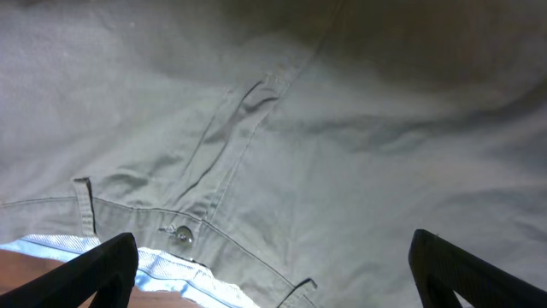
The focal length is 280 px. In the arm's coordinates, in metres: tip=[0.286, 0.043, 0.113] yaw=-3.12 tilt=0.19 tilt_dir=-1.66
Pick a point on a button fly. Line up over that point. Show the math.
Button fly: pixel (179, 231)
Spot straight below the gripper: (268, 160)
Offset right in the picture ≈ -0.075 m
Offset up in the picture ≈ -0.063 m
Picture right, in the arm's axes = (cos(yaw), sin(yaw)) = (cos(-3.12), sin(-3.12)) = (-1.000, -0.022)
Picture up, in the arm's axes = (-sin(yaw), cos(yaw)) = (0.022, -1.000)
Move = offset right × picture right + offset up × picture up = -0.075 × (-1.000, -0.022) + (-0.063) × (0.022, -1.000) = (0.074, 0.065) m
Goal = tip + move = (0.286, 0.043) + (0.074, 0.065) = (0.360, 0.108) m
Length of the move = √(0.074² + 0.065²) = 0.098 m
Already lined up (within 0.02 m)? 0.098 ≥ 0.02, so no
